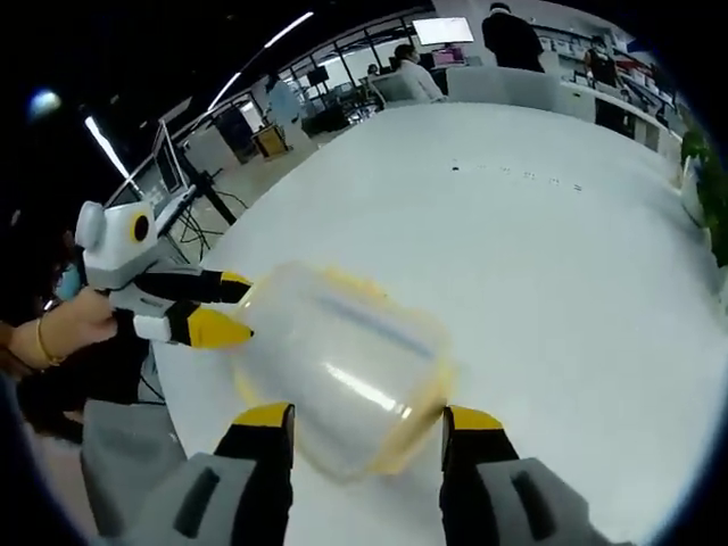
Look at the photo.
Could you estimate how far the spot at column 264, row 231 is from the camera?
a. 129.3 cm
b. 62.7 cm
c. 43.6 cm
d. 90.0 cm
c.
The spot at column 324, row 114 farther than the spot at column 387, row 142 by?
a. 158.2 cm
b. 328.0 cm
b.
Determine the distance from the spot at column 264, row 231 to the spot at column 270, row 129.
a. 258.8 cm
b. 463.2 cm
b.
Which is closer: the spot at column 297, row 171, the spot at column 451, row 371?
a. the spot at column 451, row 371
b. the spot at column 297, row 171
a.
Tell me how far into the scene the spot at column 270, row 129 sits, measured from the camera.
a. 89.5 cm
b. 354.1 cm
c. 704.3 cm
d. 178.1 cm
b.
